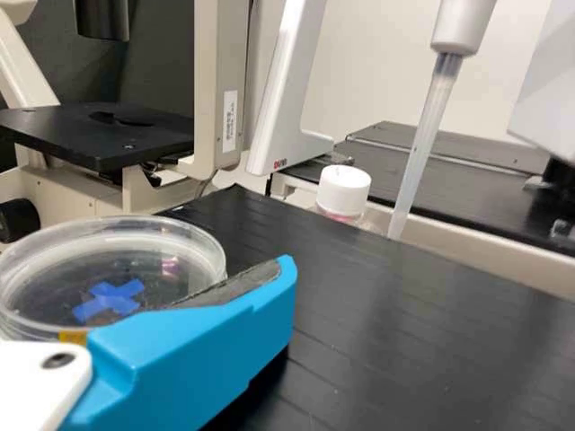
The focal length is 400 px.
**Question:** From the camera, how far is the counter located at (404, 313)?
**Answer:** ~0.194 metres

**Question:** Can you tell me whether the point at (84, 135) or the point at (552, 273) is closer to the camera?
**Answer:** the point at (552, 273)

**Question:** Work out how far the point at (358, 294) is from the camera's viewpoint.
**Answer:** ~0.205 metres

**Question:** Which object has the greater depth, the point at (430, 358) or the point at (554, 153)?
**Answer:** the point at (554, 153)

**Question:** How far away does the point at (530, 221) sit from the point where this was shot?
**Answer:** ~0.344 metres

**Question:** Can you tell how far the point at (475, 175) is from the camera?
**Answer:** ~0.472 metres

